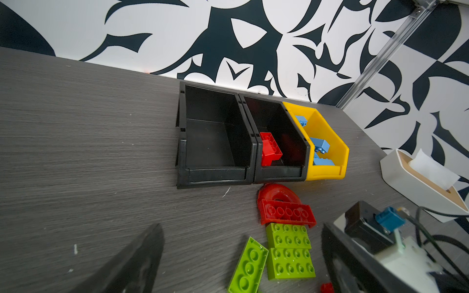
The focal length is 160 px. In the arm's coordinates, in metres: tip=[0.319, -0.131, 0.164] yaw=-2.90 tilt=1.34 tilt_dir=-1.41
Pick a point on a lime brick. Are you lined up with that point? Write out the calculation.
Lime brick: pixel (245, 281)
Going straight down, the gripper lands at: (194, 290)
Gap right in the picture: about 0.059 m
Gap up in the picture: about 0.009 m
Picture right, in the arm's axes = (cos(yaw), sin(yaw)) = (cos(-2.90), sin(-2.90)) = (-0.971, -0.239)
Picture up, in the arm's axes = (-sin(yaw), cos(yaw)) = (0.239, -0.971)
Move = gap right * picture right + gap up * picture up = 0.059 * (-0.971, -0.239) + 0.009 * (0.239, -0.971) = (-0.055, -0.023) m
Target = tip + move = (0.319, -0.131) + (-0.055, -0.023) = (0.264, -0.154) m
Length of the move = sqrt((-0.055)^2 + (-0.023)^2) = 0.060 m
Lined up (within 0.02 m)? 0.060 >= 0.02, so no
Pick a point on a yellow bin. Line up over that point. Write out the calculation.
Yellow bin: pixel (316, 129)
Going straight down, the gripper lands at: (194, 290)
Gap right in the picture: about 0.251 m
Gap up in the picture: about 0.309 m
Picture right, in the arm's axes = (cos(yaw), sin(yaw)) = (cos(-2.90), sin(-2.90)) = (-0.971, -0.239)
Picture up, in the arm's axes = (-sin(yaw), cos(yaw)) = (0.239, -0.971)
Move = gap right * picture right + gap up * picture up = 0.251 * (-0.971, -0.239) + 0.309 * (0.239, -0.971) = (-0.170, -0.360) m
Target = tip + move = (0.319, -0.131) + (-0.170, -0.360) = (0.149, -0.491) m
Length of the move = sqrt((-0.170)^2 + (-0.360)^2) = 0.398 m
Lined up already (within 0.02 m)? 0.398 >= 0.02, so no
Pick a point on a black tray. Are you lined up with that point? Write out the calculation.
Black tray: pixel (217, 148)
Going straight down, the gripper lands at: (194, 290)
Gap right in the picture: about 0.004 m
Gap up in the picture: about 0.209 m
Picture right, in the arm's axes = (cos(yaw), sin(yaw)) = (cos(-2.90), sin(-2.90)) = (-0.971, -0.239)
Picture up, in the arm's axes = (-sin(yaw), cos(yaw)) = (0.239, -0.971)
Move = gap right * picture right + gap up * picture up = 0.004 * (-0.971, -0.239) + 0.209 * (0.239, -0.971) = (0.046, -0.204) m
Target = tip + move = (0.319, -0.131) + (0.046, -0.204) = (0.365, -0.335) m
Length of the move = sqrt(0.046^2 + (-0.204)^2) = 0.209 m
Lined up (within 0.02 m)? 0.209 >= 0.02, so no
